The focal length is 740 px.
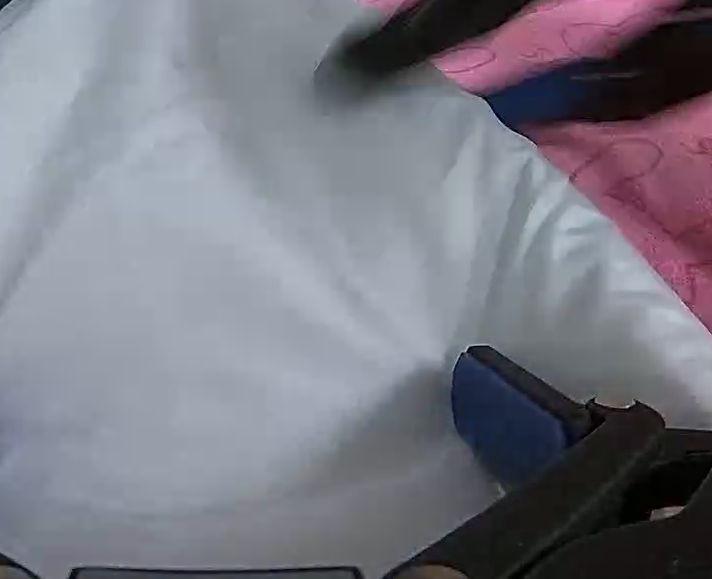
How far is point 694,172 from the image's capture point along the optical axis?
0.784ft

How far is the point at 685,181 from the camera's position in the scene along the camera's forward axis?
0.770 ft

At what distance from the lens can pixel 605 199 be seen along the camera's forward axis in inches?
8.85

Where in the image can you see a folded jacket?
(178, 180)

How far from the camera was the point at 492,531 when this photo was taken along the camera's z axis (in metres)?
0.07
